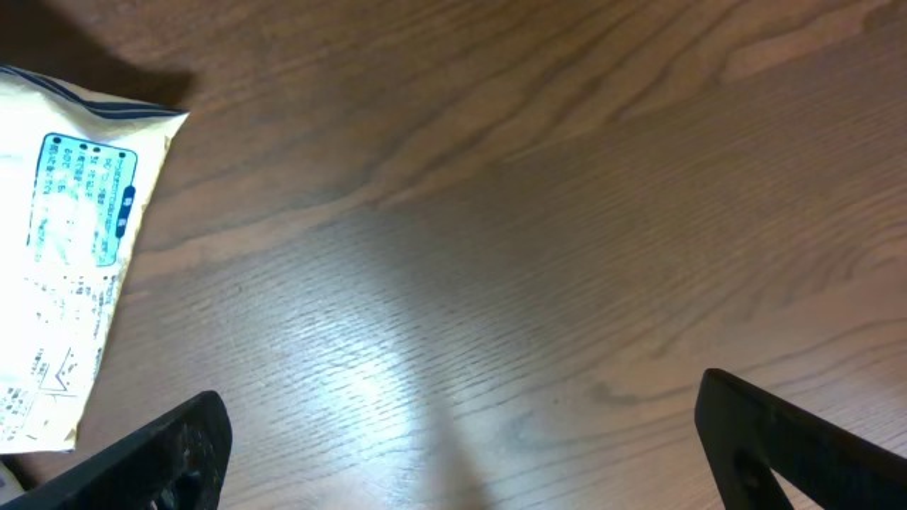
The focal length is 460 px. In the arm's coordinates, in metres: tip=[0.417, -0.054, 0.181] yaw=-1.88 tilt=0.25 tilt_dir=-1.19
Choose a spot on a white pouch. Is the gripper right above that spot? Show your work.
White pouch: at (82, 136)
Where the gripper would land: (390, 228)
Offset right in the image ≈ -0.132 m
Offset up in the image ≈ 0.054 m
Image right, in the arm's axes = (cos(yaw), sin(yaw)) = (cos(-1.88), sin(-1.88)) = (-0.304, -0.953)
Image up, in the arm's axes = (-sin(yaw), cos(yaw)) = (0.953, -0.304)
Move = offset right × image right + offset up × image up = -0.132 × (-0.304, -0.953) + 0.054 × (0.953, -0.304) = (0.092, 0.109) m
Target = tip + move = (0.417, -0.054) + (0.092, 0.109) = (0.509, 0.055) m
Length of the move = √(0.092² + 0.109²) = 0.143 m
Lined up (within 0.02 m)? 0.143 ≥ 0.02, so no
